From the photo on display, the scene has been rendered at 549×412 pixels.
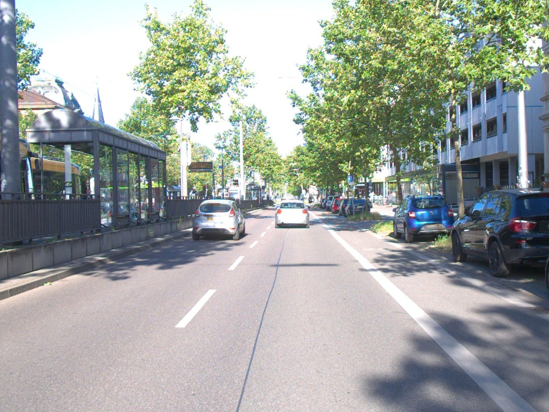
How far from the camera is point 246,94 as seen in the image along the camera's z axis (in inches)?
1341

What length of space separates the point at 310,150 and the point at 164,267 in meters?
58.5

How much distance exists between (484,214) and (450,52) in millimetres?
5132

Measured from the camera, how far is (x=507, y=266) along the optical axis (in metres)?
11.6

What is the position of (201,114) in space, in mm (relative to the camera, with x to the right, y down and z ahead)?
(-4106, -4885, 34537)

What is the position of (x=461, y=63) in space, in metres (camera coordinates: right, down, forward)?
(5.12, -3.71, 16.39)

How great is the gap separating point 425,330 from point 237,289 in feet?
13.4

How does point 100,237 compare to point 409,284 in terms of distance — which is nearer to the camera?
point 409,284

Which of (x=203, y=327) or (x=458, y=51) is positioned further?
(x=458, y=51)

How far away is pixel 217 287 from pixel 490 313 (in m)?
4.65

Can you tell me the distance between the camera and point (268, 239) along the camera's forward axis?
904 inches

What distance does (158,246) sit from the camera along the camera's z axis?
63.1 ft

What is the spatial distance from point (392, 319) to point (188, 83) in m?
26.8

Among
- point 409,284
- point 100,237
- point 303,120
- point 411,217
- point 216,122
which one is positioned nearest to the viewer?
point 409,284

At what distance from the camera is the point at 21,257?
1123 centimetres

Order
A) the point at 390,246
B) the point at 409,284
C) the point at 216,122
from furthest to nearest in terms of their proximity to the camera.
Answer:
the point at 216,122
the point at 390,246
the point at 409,284

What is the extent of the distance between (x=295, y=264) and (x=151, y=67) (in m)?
20.7

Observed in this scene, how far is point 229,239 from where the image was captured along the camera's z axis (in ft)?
75.5

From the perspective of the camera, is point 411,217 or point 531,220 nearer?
point 531,220

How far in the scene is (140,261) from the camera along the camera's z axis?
1483cm

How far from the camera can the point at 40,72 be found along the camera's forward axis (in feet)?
109

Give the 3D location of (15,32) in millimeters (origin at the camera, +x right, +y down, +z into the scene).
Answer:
(-4866, -3101, 11761)

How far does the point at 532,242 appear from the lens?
10974 mm
